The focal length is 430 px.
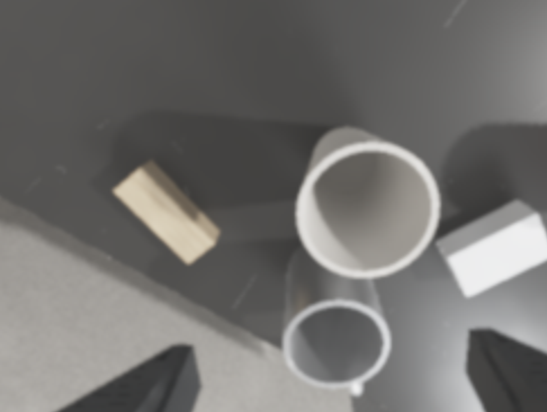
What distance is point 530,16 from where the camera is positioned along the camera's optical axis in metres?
0.278

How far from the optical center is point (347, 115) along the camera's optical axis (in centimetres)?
30.7

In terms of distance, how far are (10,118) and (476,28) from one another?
0.320 meters

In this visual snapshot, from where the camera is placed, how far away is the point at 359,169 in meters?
0.314

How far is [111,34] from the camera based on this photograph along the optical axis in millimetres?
303

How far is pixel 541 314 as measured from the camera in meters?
0.346

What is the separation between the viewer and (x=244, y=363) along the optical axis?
876 mm

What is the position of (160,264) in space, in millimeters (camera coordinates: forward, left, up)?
(354, 86, -50)

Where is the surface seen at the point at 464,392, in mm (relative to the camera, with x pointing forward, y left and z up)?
(378, -188, -183)

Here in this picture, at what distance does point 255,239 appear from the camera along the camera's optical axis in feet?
1.122

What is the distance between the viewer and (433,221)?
0.681ft

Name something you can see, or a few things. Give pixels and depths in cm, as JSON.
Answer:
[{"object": "mug", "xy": [332, 332], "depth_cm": 31.6}, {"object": "block", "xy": [167, 212], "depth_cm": 31.4}, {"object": "cup", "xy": [365, 206], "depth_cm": 28.9}]
